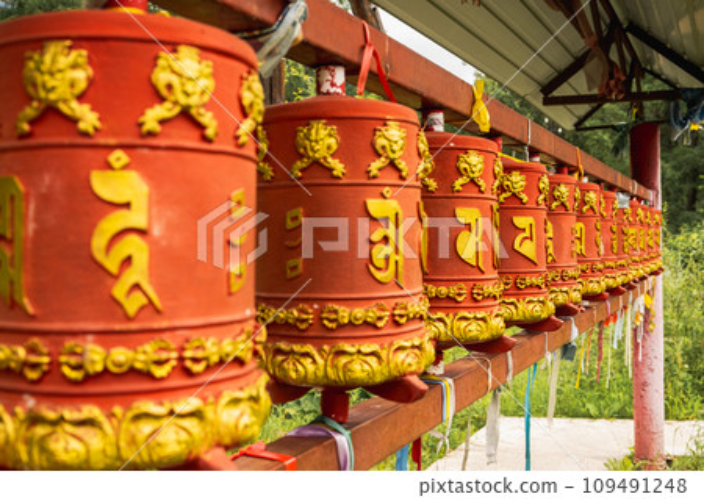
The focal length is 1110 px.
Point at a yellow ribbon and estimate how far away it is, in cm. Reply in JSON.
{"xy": [481, 108], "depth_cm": 259.2}
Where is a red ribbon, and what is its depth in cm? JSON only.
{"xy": [368, 64], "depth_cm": 208.1}
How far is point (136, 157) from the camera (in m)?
1.638
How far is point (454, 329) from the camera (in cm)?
238.6
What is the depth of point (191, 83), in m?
1.659
